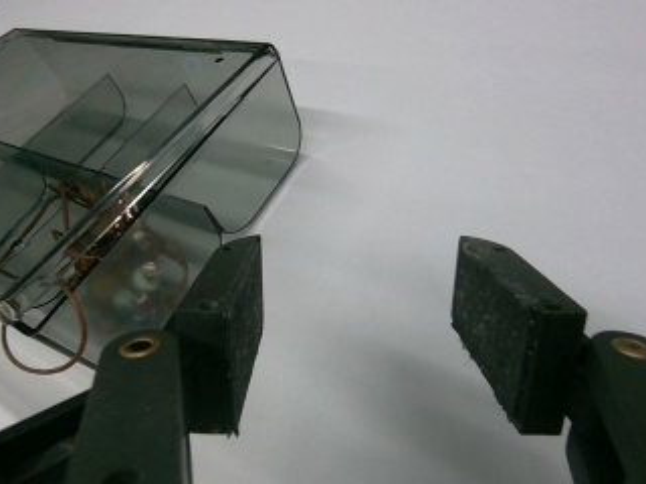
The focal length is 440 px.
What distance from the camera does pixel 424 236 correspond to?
0.509 feet

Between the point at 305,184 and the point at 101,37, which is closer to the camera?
the point at 305,184

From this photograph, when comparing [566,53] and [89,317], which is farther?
[566,53]

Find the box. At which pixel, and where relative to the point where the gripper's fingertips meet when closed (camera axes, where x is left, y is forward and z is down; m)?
(85,182), offset (0.112, 0.078, -0.032)

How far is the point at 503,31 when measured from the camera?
216mm

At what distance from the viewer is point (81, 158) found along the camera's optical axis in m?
0.23

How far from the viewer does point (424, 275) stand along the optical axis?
0.15 meters

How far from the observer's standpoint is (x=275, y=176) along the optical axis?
0.18 m

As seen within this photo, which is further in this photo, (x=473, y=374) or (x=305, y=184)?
(x=305, y=184)

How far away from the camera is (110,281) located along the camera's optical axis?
126mm

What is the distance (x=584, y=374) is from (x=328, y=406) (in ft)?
0.25

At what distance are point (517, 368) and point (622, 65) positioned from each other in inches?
6.74

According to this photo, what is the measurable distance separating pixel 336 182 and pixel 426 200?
1.52 inches

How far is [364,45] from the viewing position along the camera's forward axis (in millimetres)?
239

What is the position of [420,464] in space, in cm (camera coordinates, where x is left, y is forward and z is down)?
(-2.5, 11.3, 5.7)

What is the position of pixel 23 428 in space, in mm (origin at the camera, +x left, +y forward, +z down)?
(41, 60, 26)

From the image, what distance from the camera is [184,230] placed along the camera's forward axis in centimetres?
14.6

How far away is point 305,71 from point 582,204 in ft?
0.51
